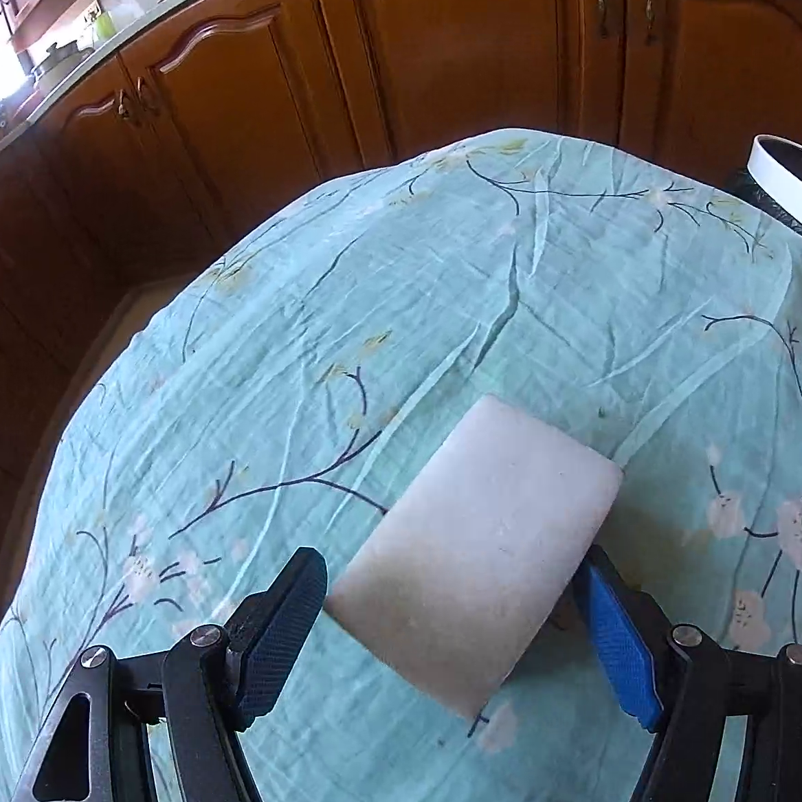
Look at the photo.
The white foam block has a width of 4.8 centimeters.
